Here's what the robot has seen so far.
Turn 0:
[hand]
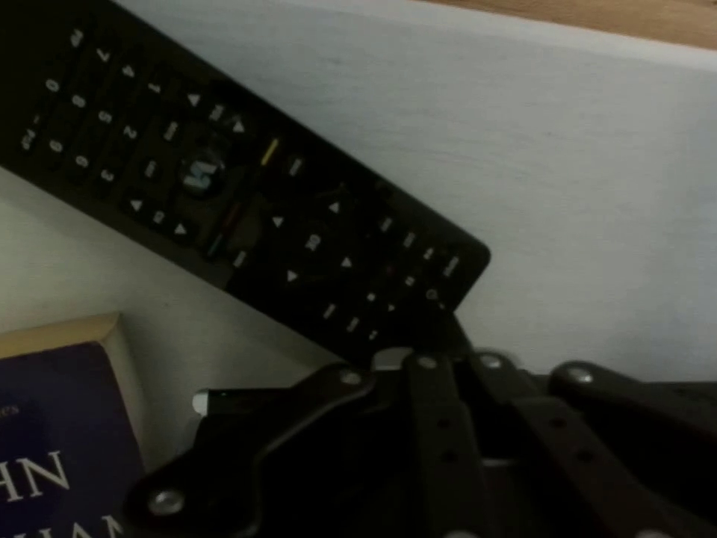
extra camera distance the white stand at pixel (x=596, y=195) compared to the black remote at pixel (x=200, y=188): 0.043 m.
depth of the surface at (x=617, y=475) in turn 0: 0.085 m.
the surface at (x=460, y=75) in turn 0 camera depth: 0.182 m.
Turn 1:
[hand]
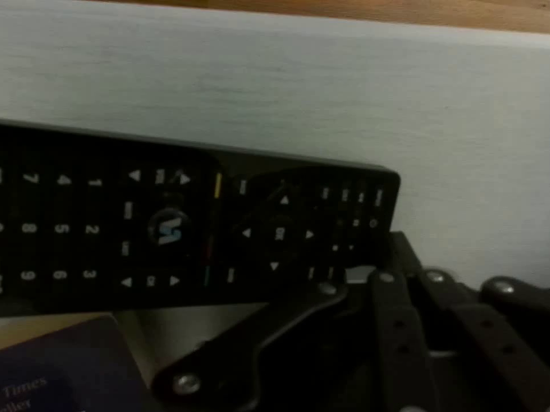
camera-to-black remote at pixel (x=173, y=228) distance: 0.149 m.
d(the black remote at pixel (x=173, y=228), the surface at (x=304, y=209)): 0.047 m.
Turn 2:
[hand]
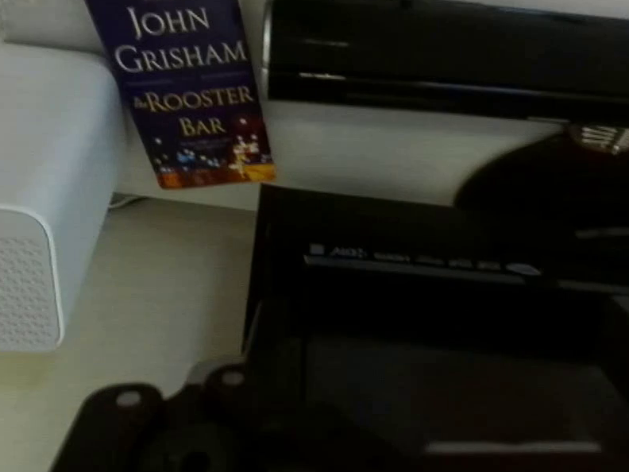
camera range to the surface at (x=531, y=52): 0.403 m.
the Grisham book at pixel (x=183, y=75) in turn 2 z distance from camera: 0.443 m.
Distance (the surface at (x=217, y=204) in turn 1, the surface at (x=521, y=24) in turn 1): 0.907 m.
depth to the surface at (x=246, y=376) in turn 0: 0.202 m.
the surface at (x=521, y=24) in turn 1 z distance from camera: 0.804 m.
